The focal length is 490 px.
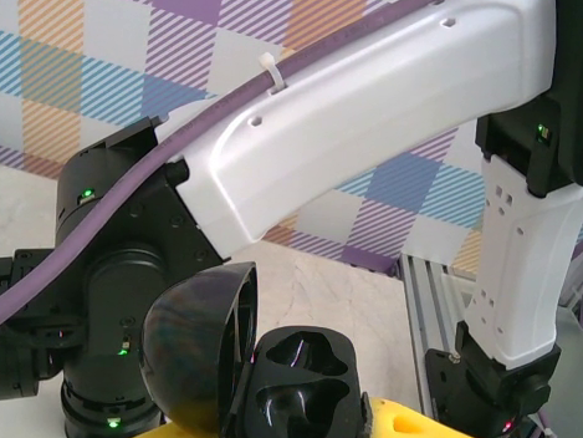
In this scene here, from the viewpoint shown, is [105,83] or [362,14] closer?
[362,14]

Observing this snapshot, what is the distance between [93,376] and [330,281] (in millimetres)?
452

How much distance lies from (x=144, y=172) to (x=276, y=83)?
0.068m

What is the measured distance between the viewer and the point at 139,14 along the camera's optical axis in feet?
2.150

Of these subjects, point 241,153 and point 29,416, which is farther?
point 29,416

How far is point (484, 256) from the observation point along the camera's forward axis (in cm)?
37.2

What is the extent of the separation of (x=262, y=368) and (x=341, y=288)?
59.1cm

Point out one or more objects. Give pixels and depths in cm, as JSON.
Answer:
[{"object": "black charging case", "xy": [300, 428], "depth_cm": 7.6}]

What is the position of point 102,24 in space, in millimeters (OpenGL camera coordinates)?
(-252, 259, -666)

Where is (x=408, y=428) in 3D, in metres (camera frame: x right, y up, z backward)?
(0.019, -0.033, -0.075)

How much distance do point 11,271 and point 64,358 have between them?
0.052m

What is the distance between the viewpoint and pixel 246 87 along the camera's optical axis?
21.8 cm

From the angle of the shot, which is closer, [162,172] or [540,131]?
[162,172]

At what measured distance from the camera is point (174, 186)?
20.2cm

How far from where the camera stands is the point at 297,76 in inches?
8.57

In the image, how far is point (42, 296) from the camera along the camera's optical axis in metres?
0.222

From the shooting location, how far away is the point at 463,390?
0.486 metres

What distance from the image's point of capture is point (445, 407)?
508 mm
